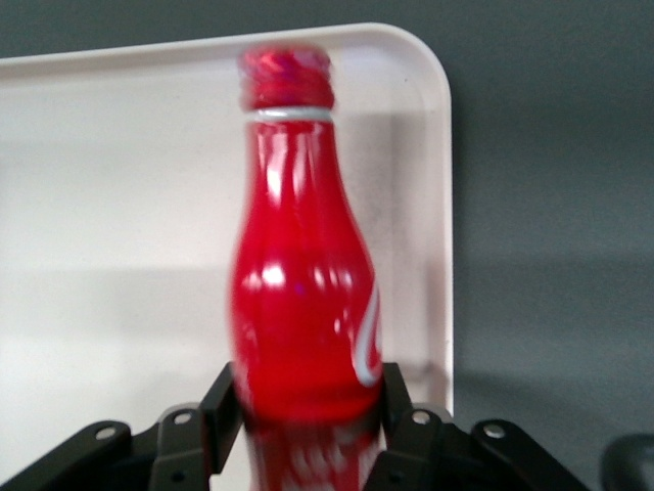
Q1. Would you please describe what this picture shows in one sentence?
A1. The picture shows a slightly blurred red bottle with a red cap and white markings, in front of a white tray on a dark grey surface.

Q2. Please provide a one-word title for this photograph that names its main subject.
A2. Bottle

Q3. how far away is pixel (597,178) from the camera in this shot
Report lengths in centimeters. Leave out the unit.
A3. 17.1

Q4. What's the distance from my viewpoint to the bottle at (302,297)? Report lengths in centimeters. Leave out the unit.
A4. 11.6

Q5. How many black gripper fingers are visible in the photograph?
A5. Two black gripper fingers are visible.

